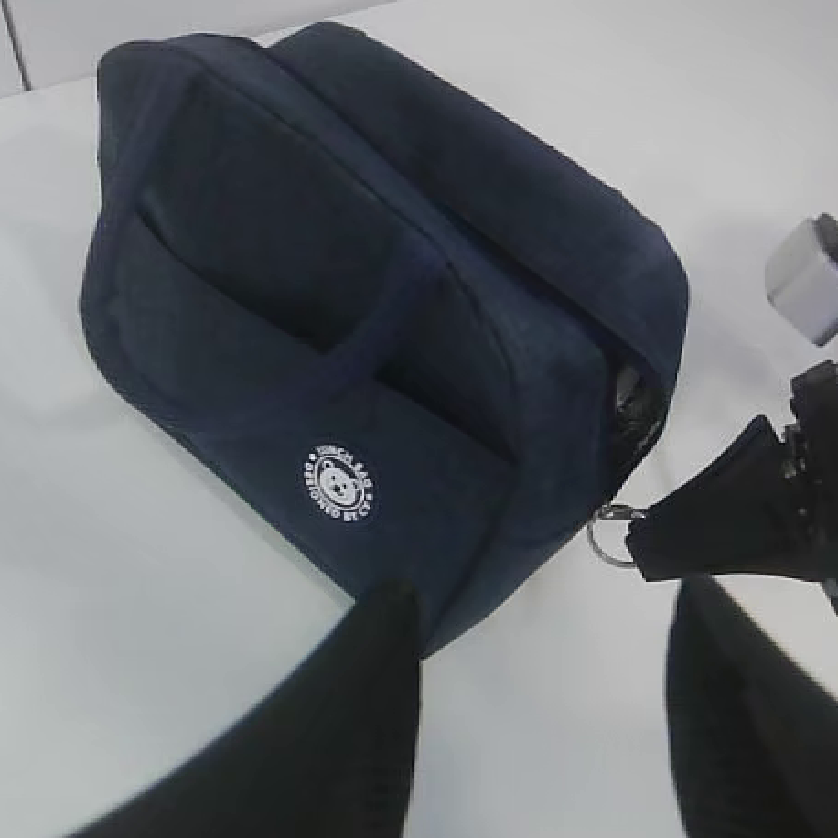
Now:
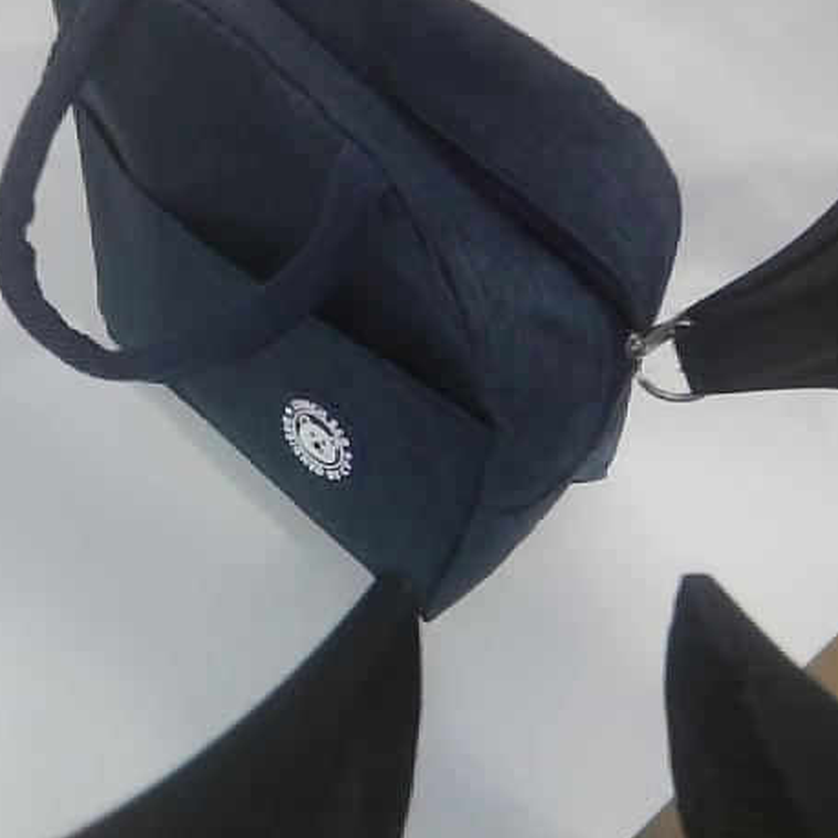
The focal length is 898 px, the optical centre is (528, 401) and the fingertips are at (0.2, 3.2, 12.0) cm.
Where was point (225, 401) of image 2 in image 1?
[242, 449]
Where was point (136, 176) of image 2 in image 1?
[177, 251]
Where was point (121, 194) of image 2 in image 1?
[157, 267]
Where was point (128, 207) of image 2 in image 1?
[165, 279]
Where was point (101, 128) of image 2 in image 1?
[141, 207]
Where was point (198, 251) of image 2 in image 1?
[240, 317]
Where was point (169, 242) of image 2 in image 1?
[208, 310]
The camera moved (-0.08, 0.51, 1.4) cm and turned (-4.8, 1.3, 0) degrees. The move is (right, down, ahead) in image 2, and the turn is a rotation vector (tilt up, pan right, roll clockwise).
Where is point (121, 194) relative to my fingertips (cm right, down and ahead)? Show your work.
In image 1: (157, 267)
Lens distortion: small
With the camera's turn undone = (157, 267) rotated by (4.8, -1.3, 0) degrees = (127, 187)
Disparity in y = 187 - 194 = -7 px, too small to triangulate
Depth: about 31.8 cm
Right of the camera = (x - centre x) * depth / focal length = (121 - 528) * 31.8 / 898 = -14.4 cm
Down from the camera = (y - centre y) * depth / focal length = (194 - 401) * 31.8 / 898 = -7.3 cm
Offset = (right, down, depth) - fingertips = (-14.4, -7.3, 31.8) - (0.2, 3.2, 12.0) = (-14.6, -10.5, 19.8) cm
Between the fingers? no
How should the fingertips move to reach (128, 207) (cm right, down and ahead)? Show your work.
In image 1: (165, 279)
Lens distortion: small
With the camera's turn undone = (165, 279) rotated by (4.8, -1.3, 0) degrees = (135, 200)
Disparity in x = 135 - 128 = 7 px, too small to triangulate
Depth: about 31.9 cm
Right of the camera = (x - centre x) * depth / focal length = (128 - 528) * 31.9 / 898 = -14.2 cm
Down from the camera = (y - centre y) * depth / focal length = (207 - 401) * 31.9 / 898 = -6.9 cm
Offset = (right, down, depth) - fingertips = (-14.2, -6.9, 31.9) - (0.2, 3.2, 12.0) = (-14.4, -10.1, 19.9) cm
Between the fingers? no
